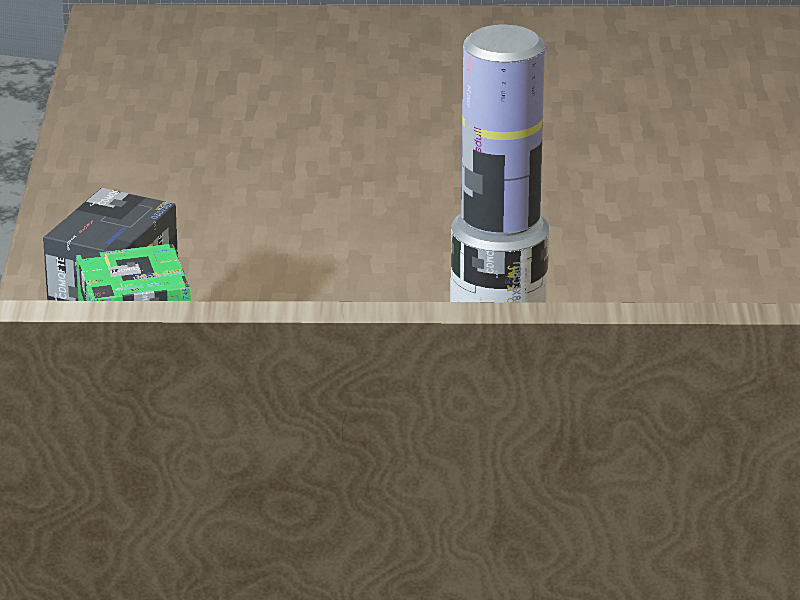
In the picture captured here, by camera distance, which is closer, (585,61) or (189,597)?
(189,597)

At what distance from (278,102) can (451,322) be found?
4.941 feet

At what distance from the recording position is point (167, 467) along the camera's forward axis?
1.390 metres

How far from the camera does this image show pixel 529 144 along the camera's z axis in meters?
1.902

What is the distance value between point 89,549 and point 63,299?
0.841 meters

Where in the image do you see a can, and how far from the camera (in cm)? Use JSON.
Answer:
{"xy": [502, 129], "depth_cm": 188.9}

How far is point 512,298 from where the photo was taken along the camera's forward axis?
194.3 centimetres

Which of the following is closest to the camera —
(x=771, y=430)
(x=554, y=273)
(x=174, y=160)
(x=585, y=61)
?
(x=771, y=430)

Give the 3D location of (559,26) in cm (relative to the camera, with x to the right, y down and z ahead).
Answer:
(16.5, -28.3, 299.3)

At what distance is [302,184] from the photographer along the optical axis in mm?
2684

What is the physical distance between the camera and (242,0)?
303.9cm

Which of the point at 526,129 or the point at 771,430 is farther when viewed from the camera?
the point at 526,129

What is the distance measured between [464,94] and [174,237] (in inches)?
17.58

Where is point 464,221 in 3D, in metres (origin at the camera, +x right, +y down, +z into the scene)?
(0.043, -0.053, 1.942)

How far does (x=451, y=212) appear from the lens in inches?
103.75

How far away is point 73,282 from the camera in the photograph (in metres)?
2.227

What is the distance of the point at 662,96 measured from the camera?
2.848 m

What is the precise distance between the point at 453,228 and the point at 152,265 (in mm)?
278
